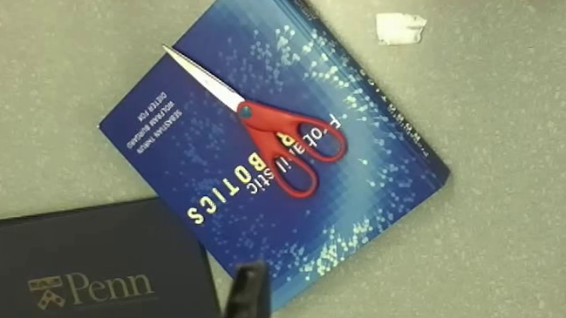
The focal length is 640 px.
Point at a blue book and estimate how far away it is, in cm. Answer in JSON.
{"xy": [288, 211], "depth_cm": 56.4}
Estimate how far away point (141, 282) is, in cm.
65.7
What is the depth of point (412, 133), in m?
0.528
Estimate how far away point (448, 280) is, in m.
0.585
